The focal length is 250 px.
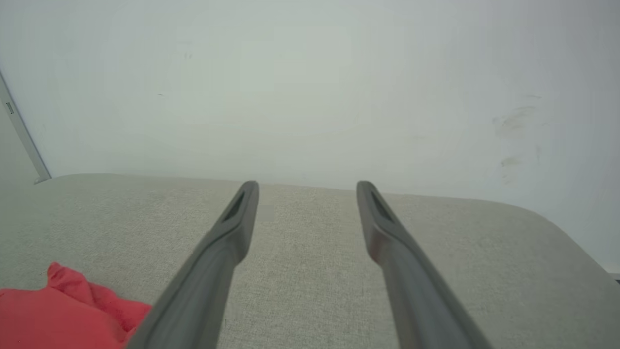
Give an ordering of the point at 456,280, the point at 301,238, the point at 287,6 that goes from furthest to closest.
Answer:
1. the point at 287,6
2. the point at 301,238
3. the point at 456,280

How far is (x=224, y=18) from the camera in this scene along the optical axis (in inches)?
20.77

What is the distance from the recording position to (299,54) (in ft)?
1.759

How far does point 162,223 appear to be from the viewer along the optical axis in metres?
0.379

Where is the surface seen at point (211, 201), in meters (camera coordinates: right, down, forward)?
(-0.176, 0.048, 0.436)

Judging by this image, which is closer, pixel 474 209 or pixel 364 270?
pixel 364 270

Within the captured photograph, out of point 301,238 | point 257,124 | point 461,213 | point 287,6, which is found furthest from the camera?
point 257,124

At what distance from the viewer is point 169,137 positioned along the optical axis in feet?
2.262

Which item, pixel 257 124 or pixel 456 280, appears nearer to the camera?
pixel 456 280

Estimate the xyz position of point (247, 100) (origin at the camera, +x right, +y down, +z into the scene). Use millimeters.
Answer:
(-153, -183, 601)

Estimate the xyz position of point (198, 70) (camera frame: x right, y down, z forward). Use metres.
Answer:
(-0.273, -0.254, 0.590)

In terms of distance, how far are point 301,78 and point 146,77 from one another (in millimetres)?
414

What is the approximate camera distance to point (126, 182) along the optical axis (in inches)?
20.61

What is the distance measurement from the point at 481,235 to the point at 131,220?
0.535 m

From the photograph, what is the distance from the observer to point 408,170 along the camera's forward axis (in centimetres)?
61.1

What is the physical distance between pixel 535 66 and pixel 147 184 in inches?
32.72

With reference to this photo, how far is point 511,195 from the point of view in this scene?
595 mm

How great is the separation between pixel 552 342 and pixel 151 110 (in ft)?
2.844

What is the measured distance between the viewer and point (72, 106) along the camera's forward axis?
27.81 inches

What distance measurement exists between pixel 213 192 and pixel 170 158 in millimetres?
338

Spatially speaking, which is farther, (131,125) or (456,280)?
(131,125)

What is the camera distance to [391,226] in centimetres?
8.1

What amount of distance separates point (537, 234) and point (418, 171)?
27.4cm
